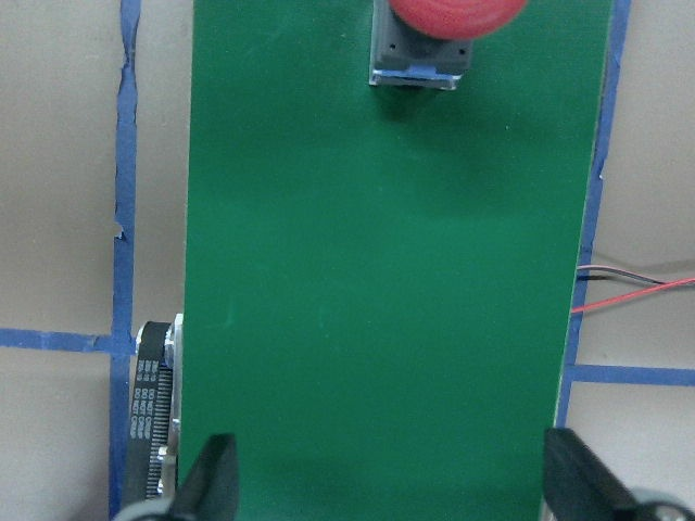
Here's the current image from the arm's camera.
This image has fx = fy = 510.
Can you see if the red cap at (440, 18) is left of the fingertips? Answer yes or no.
no

